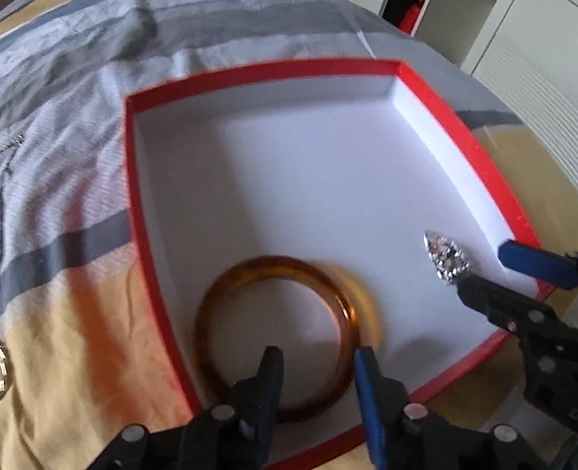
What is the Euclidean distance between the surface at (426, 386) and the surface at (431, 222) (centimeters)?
Straight line: 10.5cm.
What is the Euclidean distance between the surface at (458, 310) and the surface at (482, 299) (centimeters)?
Straight line: 2.8cm.
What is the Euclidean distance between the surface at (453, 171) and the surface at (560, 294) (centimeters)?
Straight line: 12.9cm.
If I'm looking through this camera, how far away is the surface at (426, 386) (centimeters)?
About 11.1cm from the camera.
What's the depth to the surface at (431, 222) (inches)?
Depth: 7.0in.
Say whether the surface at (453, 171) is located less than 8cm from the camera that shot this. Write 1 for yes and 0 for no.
0
